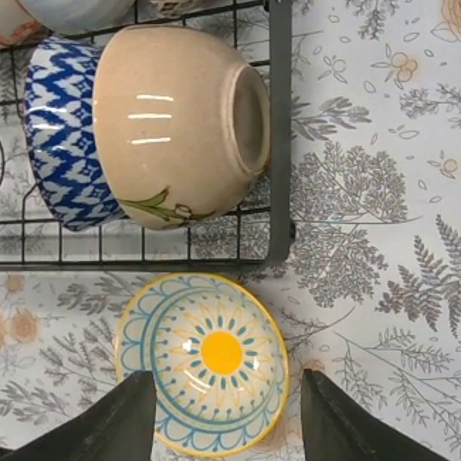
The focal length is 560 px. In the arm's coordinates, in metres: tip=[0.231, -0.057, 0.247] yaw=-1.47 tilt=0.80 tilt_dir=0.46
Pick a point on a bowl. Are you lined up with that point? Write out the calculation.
Bowl: pixel (195, 329)
Going straight down, the gripper lands at: (355, 295)
Gap right in the image ~ -0.112 m
Gap up in the image ~ -0.028 m
Image right, in the arm's axes = (cos(yaw), sin(yaw)) = (cos(-1.47), sin(-1.47)) = (0.101, -0.995)
Image up, in the arm's axes = (-sin(yaw), cos(yaw)) = (0.995, 0.101)
Move = gap right * image right + gap up * image up = -0.112 * (0.101, -0.995) + (-0.028) * (0.995, 0.101) = (-0.039, 0.109) m
New position = tip + move = (0.231, -0.057) + (-0.039, 0.109) = (0.192, 0.052) m
Length of the move = sqrt((-0.039)**2 + 0.109**2) = 0.116 m
Lined up (within 0.02 m)? 0.116 >= 0.02, so no
